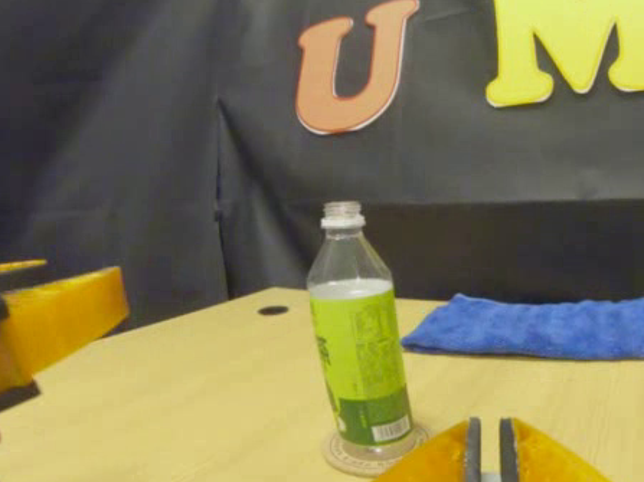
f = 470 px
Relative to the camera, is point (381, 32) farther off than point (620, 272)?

yes

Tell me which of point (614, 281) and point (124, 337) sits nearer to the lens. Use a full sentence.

Out of point (614, 281) and point (124, 337), closest to the camera is point (614, 281).

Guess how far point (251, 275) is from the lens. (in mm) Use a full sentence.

The depth of point (251, 275) is 1173 mm.

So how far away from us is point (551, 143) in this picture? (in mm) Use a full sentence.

The photo places point (551, 143) at a depth of 614 mm.

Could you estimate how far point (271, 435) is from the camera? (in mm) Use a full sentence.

In camera coordinates, point (271, 435) has a depth of 379 mm.

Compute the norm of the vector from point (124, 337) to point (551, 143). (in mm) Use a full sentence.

distance from point (124, 337) to point (551, 143) is roughly 790 mm

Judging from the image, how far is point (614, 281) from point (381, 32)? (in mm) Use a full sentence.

The distance from point (614, 281) to point (381, 32) is 708 mm.

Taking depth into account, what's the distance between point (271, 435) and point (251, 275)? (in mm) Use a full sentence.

A straight line from point (271, 435) to point (251, 275) would be 809 mm long.

